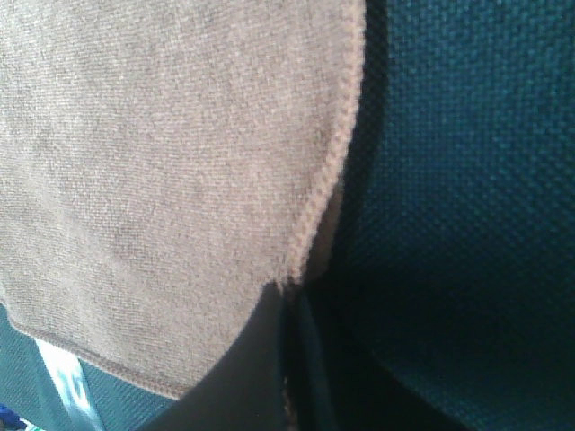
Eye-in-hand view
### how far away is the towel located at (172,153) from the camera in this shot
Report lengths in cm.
around 12.8 centimetres

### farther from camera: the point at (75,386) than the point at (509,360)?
yes

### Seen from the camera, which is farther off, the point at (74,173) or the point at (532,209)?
the point at (74,173)

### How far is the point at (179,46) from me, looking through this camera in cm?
around 11.7 centimetres

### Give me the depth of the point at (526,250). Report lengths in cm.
around 8.7 centimetres

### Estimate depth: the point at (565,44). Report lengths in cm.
around 7.3 centimetres

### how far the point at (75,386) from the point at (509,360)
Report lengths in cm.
around 18.9 centimetres

